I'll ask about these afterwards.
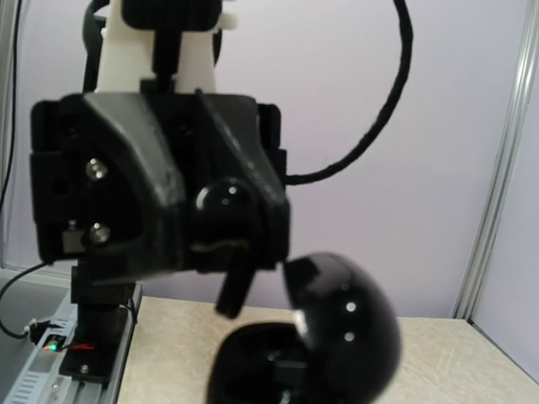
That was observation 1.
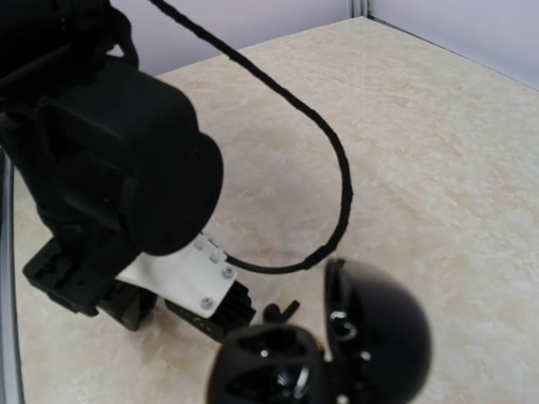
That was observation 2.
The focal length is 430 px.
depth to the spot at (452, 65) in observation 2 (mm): 631
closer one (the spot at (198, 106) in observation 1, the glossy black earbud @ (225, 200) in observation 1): glossy black earbud @ (225, 200) in observation 1
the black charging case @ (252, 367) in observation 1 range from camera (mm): 88
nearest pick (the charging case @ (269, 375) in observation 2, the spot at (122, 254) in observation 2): charging case @ (269, 375) in observation 2
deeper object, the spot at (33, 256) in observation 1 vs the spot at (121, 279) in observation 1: spot at (33, 256) in observation 1
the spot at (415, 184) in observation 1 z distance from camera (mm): 871
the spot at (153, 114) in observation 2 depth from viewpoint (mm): 153
